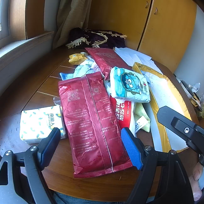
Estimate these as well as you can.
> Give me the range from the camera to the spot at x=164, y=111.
Approx. 8.4 cm.
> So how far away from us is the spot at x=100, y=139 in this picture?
Approx. 12.4 cm.
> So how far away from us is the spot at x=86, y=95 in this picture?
Approx. 15.4 cm.
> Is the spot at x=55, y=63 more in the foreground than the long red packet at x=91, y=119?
No.
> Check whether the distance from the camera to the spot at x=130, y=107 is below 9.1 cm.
No.
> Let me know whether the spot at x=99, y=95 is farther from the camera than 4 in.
Yes.
